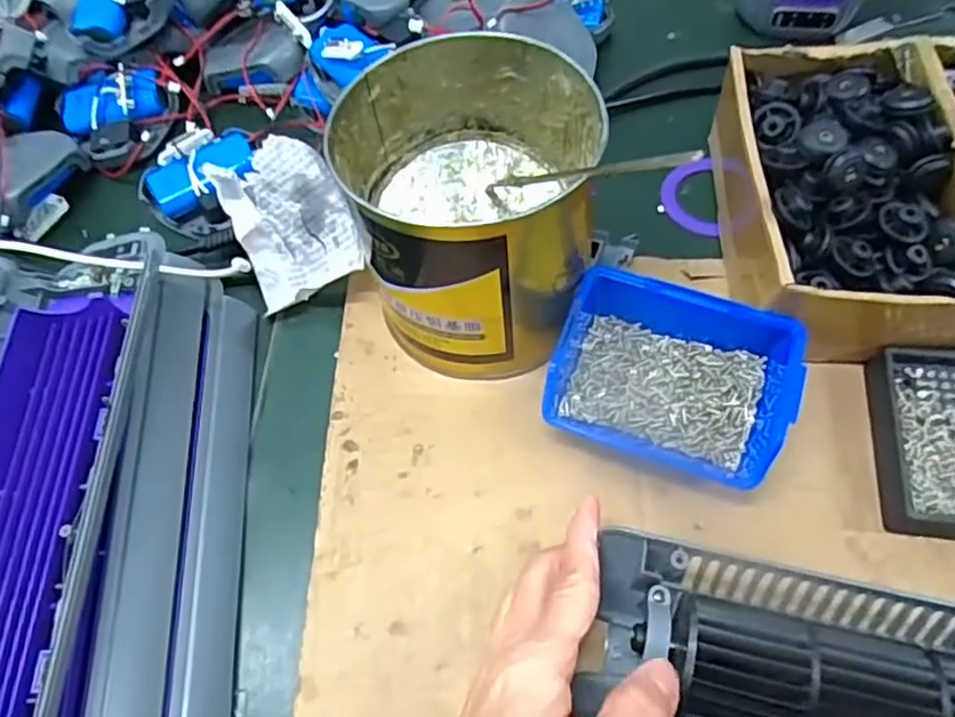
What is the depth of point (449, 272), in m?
0.296
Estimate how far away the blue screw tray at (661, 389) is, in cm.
34.6
